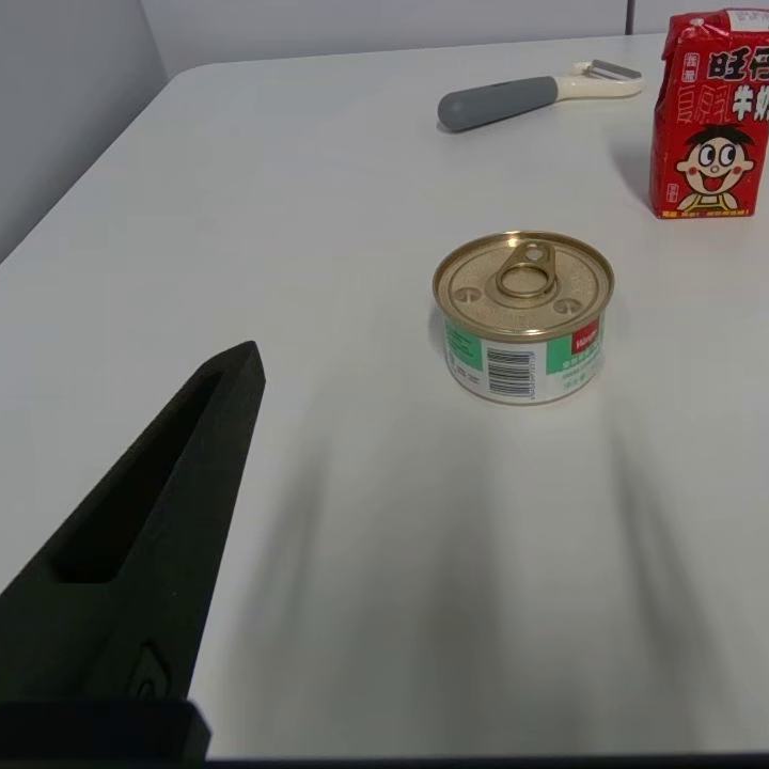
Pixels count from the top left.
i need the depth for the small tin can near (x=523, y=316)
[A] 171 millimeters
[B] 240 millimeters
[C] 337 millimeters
[B] 240 millimeters
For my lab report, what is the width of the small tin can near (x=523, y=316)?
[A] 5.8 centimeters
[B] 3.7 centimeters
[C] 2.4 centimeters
[A] 5.8 centimeters
